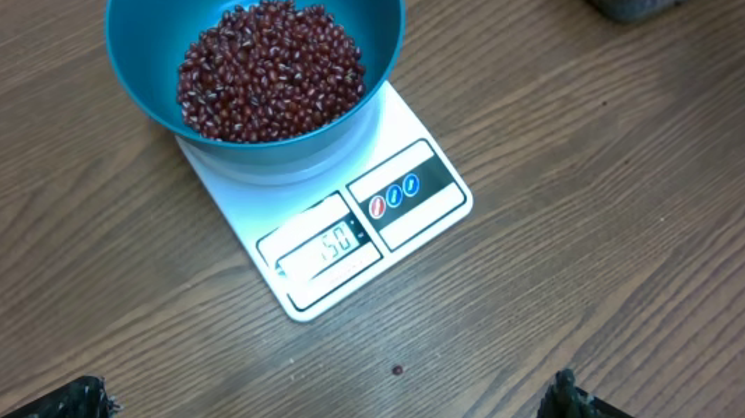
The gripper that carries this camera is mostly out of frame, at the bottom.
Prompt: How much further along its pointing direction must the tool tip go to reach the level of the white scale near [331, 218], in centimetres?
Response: 21.3 cm

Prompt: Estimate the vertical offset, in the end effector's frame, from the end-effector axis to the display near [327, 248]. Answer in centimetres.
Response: Down by 6.5 cm

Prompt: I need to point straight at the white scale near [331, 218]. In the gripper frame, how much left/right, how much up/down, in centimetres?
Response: Right by 0.1 cm, then down by 4.8 cm

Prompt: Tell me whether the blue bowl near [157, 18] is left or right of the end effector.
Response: Left

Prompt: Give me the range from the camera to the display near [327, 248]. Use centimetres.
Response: 30.5 cm

